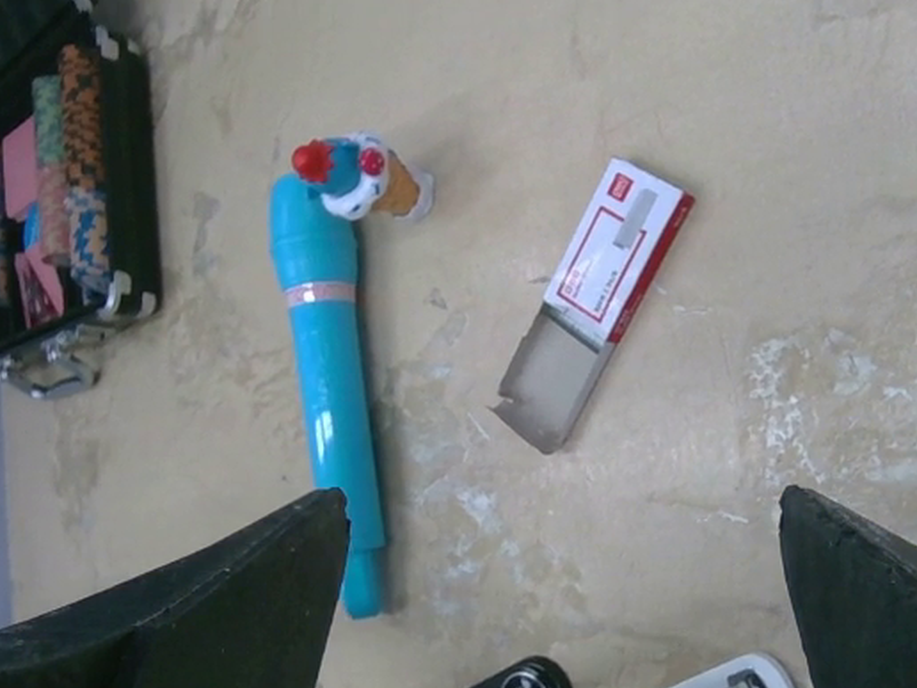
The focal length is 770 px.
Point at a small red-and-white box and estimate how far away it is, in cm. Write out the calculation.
Pixel: (637, 210)
Edges: (520, 434), (655, 176)
Size in pixels = √((655 - 520)² + (434 - 176)²) = 291 px
Actual size ≈ 12.9 cm
Distance = focal length × actual size / size in pixels = 770 × 12.9 / 291 = 34.1 cm
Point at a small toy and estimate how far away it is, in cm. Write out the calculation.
Pixel: (354, 175)
Edges: (362, 134), (362, 215)
Size in pixels = 215 - 134 = 81 px
Actual size ≈ 3.6 cm
Distance = focal length × actual size / size in pixels = 770 × 3.6 / 81 = 34.2 cm
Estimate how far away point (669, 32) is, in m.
0.322
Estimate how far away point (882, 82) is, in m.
0.274
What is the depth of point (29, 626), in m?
0.083
